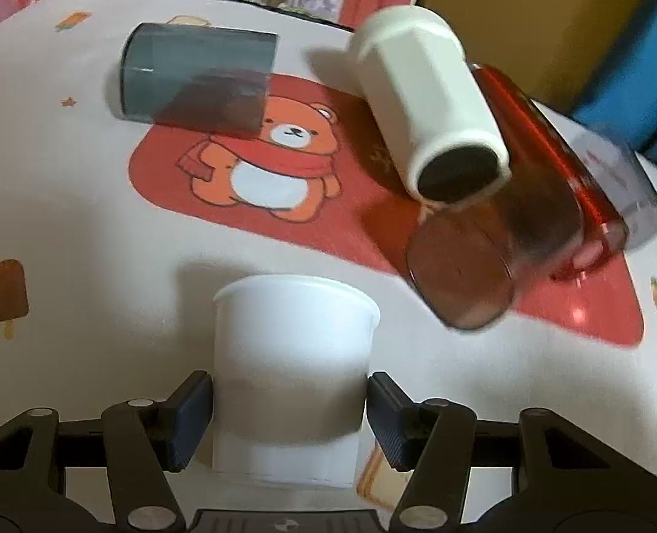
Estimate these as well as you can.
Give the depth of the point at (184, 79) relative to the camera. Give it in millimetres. 247 mm.
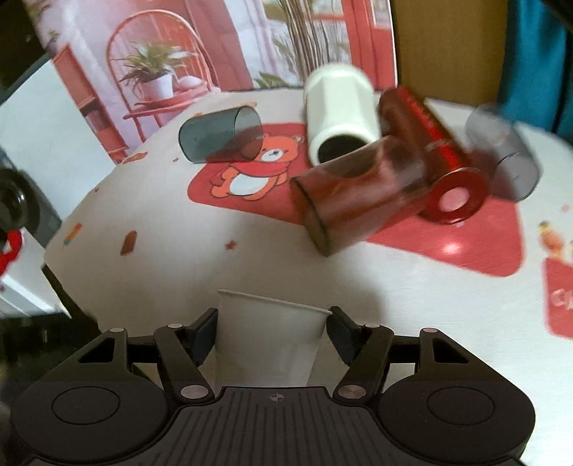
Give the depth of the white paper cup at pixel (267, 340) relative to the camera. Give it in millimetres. 111 mm.
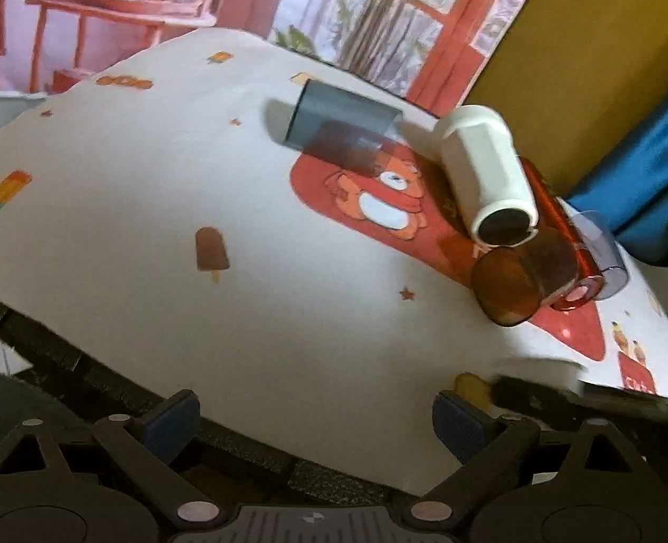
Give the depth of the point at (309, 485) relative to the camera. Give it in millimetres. 179 mm.
